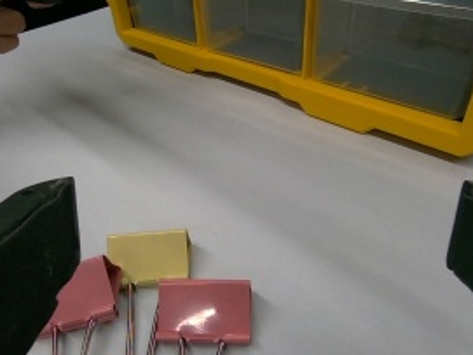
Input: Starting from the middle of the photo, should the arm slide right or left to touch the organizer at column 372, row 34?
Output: Right.
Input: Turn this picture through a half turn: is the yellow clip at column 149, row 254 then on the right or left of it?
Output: Right.
